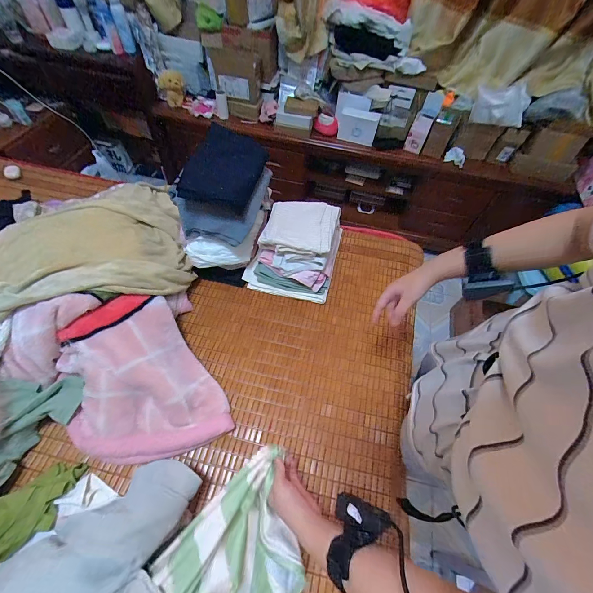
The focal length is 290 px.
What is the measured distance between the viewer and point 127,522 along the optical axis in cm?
47.2

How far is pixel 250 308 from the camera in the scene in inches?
35.47

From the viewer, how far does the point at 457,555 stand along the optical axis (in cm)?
97.8

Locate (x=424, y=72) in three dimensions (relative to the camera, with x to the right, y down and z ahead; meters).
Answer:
(0.520, -0.909, 1.193)

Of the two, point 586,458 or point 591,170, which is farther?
point 591,170

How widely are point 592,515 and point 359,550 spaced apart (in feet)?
0.95

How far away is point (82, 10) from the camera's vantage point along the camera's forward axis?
1198 mm

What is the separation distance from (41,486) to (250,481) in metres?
0.47

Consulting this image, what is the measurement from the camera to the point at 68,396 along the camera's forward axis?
67.9 cm

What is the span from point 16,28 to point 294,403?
1927 millimetres

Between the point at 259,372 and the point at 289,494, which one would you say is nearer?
the point at 289,494

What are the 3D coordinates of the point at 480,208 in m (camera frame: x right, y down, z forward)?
(0.878, -0.420, 1.402)

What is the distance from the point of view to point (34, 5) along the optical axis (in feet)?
3.95

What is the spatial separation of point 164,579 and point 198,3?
183.5 centimetres

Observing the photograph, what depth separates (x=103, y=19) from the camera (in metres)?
1.20

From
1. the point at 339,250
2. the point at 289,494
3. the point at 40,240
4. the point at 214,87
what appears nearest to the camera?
the point at 289,494

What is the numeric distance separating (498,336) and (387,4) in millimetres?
1437

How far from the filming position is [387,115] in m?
1.24

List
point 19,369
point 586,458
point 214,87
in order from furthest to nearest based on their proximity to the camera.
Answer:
point 214,87
point 19,369
point 586,458

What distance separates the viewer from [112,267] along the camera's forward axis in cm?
71.6

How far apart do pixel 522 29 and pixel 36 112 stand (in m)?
2.05

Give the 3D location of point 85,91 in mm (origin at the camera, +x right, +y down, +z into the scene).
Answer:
(-1043, -1011, 1455)

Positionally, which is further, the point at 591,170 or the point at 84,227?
the point at 591,170
